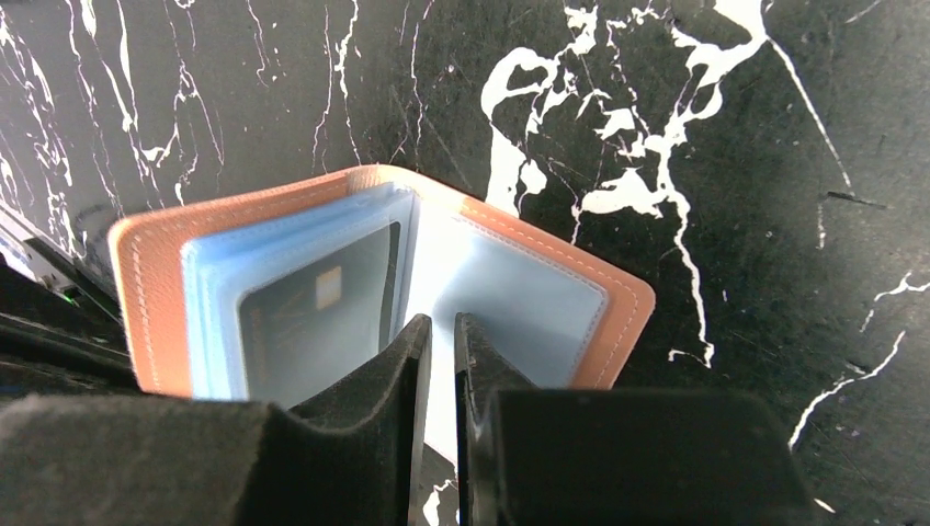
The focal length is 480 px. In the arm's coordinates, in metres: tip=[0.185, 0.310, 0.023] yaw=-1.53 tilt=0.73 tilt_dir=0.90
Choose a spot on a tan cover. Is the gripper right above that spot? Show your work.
Tan cover: at (149, 236)
Where the gripper would land: (453, 315)
Offset right in the picture ≈ -0.023 m
Offset up in the picture ≈ 0.045 m
Picture right, in the arm's axes = (cos(yaw), sin(yaw)) = (cos(-1.53), sin(-1.53)) = (0.041, -0.999)
Picture up, in the arm's axes = (-sin(yaw), cos(yaw)) = (0.999, 0.041)
Move = offset right × picture right + offset up × picture up = -0.023 × (0.041, -0.999) + 0.045 × (0.999, 0.041) = (0.044, 0.025) m
Goal = tip + move = (0.185, 0.310) + (0.044, 0.025) = (0.229, 0.335) m
Length of the move = √(0.044² + 0.025²) = 0.051 m
Lined up (within 0.02 m)? 0.051 ≥ 0.02, so no
